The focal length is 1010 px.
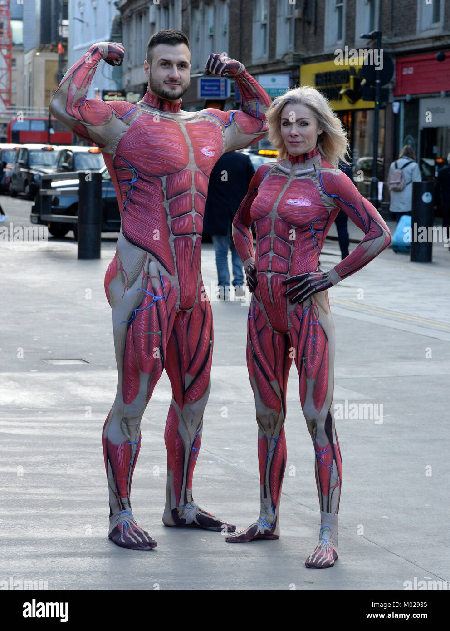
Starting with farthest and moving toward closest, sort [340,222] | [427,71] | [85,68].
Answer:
[427,71] > [340,222] > [85,68]

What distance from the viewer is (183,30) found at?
4147cm

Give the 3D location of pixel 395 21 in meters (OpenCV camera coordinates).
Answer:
(4.57, -7.89, 27.09)

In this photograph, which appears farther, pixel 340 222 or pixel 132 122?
pixel 340 222

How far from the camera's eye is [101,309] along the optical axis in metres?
11.2

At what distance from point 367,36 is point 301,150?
2158 centimetres

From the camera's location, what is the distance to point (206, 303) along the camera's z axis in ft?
14.8

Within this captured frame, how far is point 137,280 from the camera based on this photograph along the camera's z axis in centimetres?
430

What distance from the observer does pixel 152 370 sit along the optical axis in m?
4.33

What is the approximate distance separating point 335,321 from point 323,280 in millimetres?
6579

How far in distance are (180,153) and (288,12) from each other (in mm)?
30177

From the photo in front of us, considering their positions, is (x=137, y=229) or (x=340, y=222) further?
(x=340, y=222)

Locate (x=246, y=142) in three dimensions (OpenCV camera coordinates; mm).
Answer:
(98, -805, 4699)

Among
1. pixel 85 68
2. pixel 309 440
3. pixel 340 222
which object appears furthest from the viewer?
pixel 340 222

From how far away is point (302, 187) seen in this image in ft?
14.0

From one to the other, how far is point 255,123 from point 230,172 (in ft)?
24.1

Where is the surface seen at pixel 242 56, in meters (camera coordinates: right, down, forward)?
(0.62, -9.38, 36.53)

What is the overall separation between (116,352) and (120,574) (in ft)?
3.19

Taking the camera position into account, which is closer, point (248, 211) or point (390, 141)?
point (248, 211)

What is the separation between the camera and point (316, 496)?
5.07 meters

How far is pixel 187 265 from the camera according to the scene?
437cm

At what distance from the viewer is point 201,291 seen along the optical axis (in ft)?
14.7

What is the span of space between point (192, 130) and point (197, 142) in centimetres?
6
